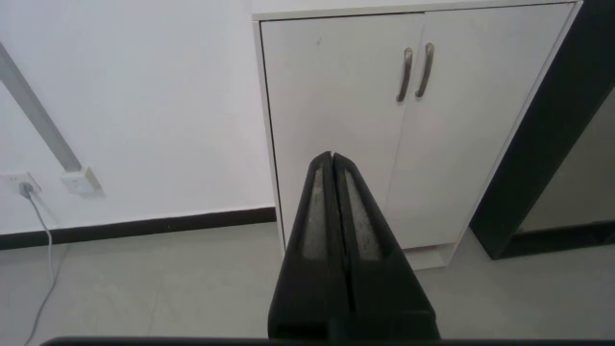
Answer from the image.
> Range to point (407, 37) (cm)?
Approx. 43.2 cm.
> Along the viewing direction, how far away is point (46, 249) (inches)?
Approx. 38.4 in.
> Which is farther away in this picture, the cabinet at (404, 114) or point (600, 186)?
Point (600, 186).
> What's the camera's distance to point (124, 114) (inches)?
Approx. 29.1 in.
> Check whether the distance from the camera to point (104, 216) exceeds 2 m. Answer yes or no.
No.
